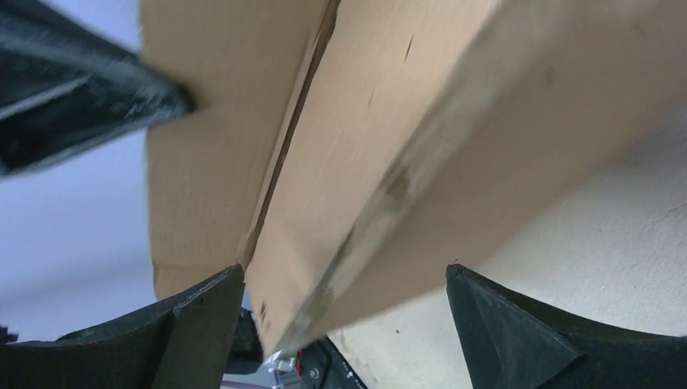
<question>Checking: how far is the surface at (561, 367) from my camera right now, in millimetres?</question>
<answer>approx. 69 mm</answer>
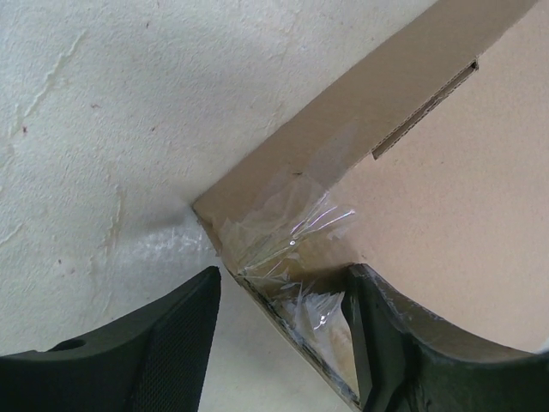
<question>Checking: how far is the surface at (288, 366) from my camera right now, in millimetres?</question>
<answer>approx. 238 mm</answer>
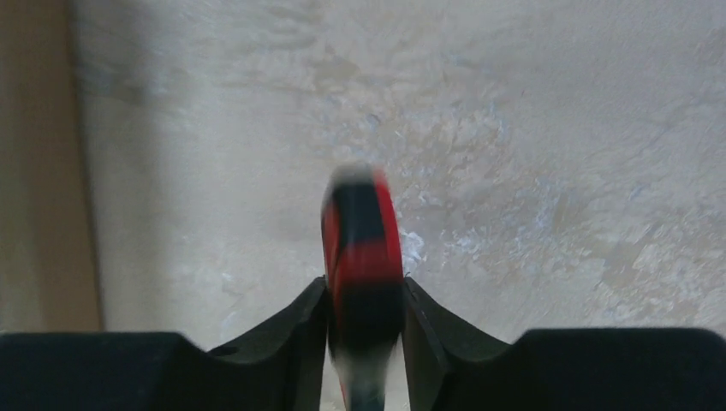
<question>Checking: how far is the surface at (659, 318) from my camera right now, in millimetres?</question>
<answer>approx. 226 mm</answer>
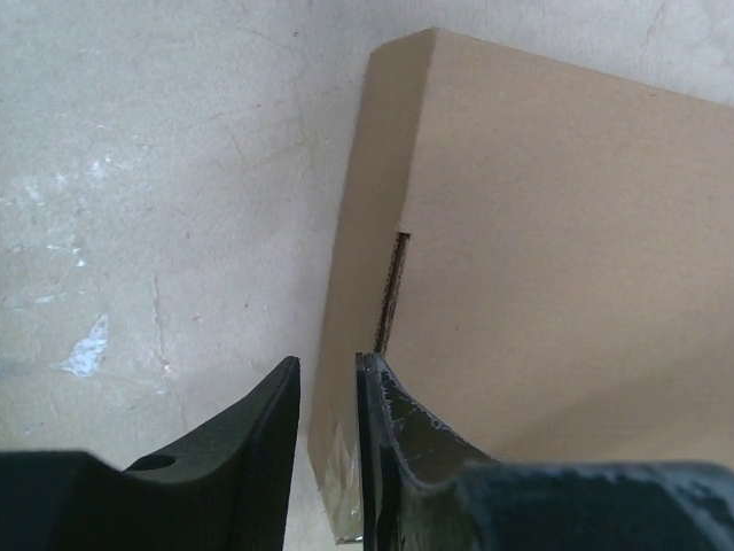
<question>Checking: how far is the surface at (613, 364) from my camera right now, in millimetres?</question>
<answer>approx. 196 mm</answer>
